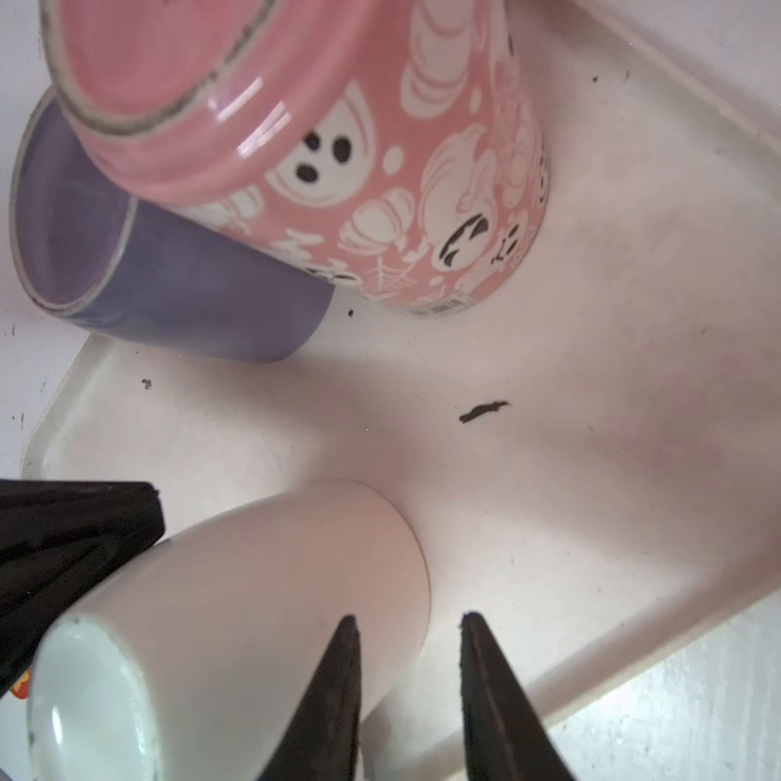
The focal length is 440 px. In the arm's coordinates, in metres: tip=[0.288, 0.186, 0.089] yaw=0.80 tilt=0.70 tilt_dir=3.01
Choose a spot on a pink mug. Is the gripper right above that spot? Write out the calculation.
Pink mug: at (334, 128)
Spot straight below the gripper: (489, 550)
Offset right in the image ≈ 0.006 m (measured parallel to the ground, though from here the point appears left of the landing spot)
Offset up in the image ≈ 0.087 m
Image right, in the arm's axes = (cos(yaw), sin(yaw)) = (cos(0.80), sin(0.80)) = (0.697, 0.717)
Image up, in the arm's axes = (-sin(yaw), cos(yaw)) = (-0.717, 0.697)
Move = offset right × image right + offset up × image up = 0.006 × (0.697, 0.717) + 0.087 × (-0.717, 0.697) = (-0.058, 0.065) m
New position = tip + move = (0.288, 0.186) + (-0.058, 0.065) = (0.230, 0.251) m
Distance to move = √((-0.058)² + 0.065²) = 0.087 m
Lined up (within 0.02 m)? 0.087 ≥ 0.02, so no
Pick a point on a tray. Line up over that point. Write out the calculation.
Tray: at (742, 364)
Spot straight below the gripper: (489, 550)
Offset right in the image ≈ 0.078 m
Offset up in the image ≈ 0.059 m
Image right, in the arm's axes = (cos(yaw), sin(yaw)) = (cos(0.80), sin(0.80)) = (0.697, 0.717)
Image up, in the arm's axes = (-sin(yaw), cos(yaw)) = (-0.717, 0.697)
Move = offset right × image right + offset up × image up = 0.078 × (0.697, 0.717) + 0.059 × (-0.717, 0.697) = (0.012, 0.097) m
New position = tip + move = (0.288, 0.186) + (0.012, 0.097) = (0.300, 0.283) m
Distance to move = √(0.012² + 0.097²) = 0.098 m
Lined up before moving (within 0.02 m)? 0.098 ≥ 0.02, so no
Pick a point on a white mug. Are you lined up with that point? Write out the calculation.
White mug: at (174, 665)
Spot straight below the gripper: (489, 550)
Offset right in the image ≈ -0.045 m
Offset up in the image ≈ -0.006 m
Image right, in the arm's axes = (cos(yaw), sin(yaw)) = (cos(0.80), sin(0.80)) = (0.697, 0.717)
Image up, in the arm's axes = (-sin(yaw), cos(yaw)) = (-0.717, 0.697)
Move = offset right × image right + offset up × image up = -0.045 × (0.697, 0.717) + (-0.006) × (-0.717, 0.697) = (-0.027, -0.036) m
New position = tip + move = (0.288, 0.186) + (-0.027, -0.036) = (0.261, 0.150) m
Distance to move = √((-0.027)² + (-0.036)²) = 0.045 m
Lined up (within 0.02 m)? 0.045 ≥ 0.02, so no
